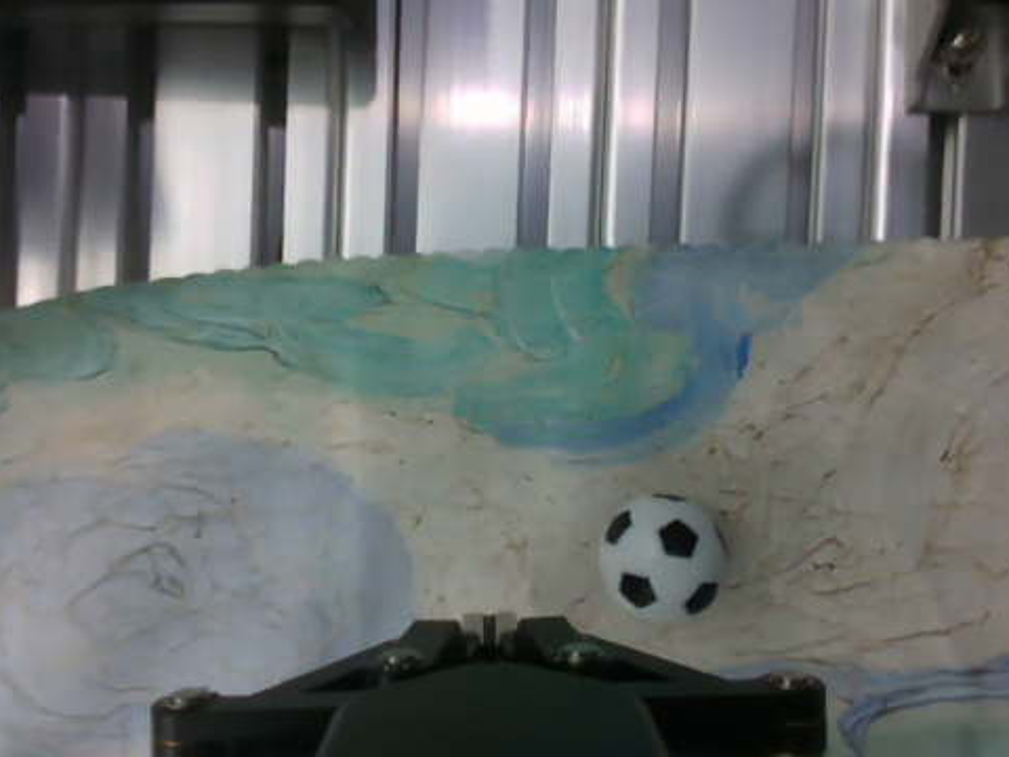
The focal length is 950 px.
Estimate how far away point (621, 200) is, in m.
0.281
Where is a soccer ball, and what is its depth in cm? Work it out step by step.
Location: (661, 549)
Edges: (662, 495), (662, 623)
Size in the image = 623 - 495 = 128 px
True size ≈ 3.4 cm
Distance from the camera = focal length * true size / size in the image = 950 * 3.4 / 128 = 25.2 cm
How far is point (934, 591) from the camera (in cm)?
27.8
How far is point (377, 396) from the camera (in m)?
0.279
